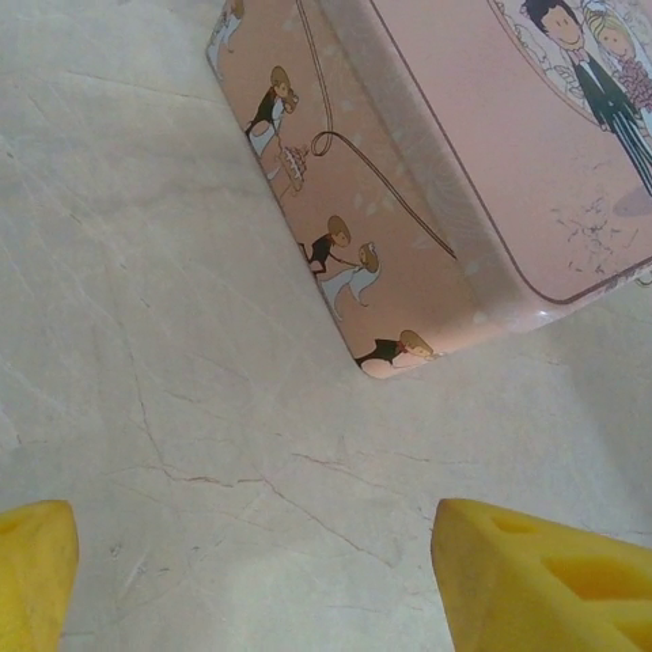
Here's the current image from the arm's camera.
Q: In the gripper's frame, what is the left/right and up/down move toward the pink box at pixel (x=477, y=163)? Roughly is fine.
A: 3 inches to the right, then 2 inches up
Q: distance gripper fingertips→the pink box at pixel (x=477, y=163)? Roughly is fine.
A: approx. 5 inches
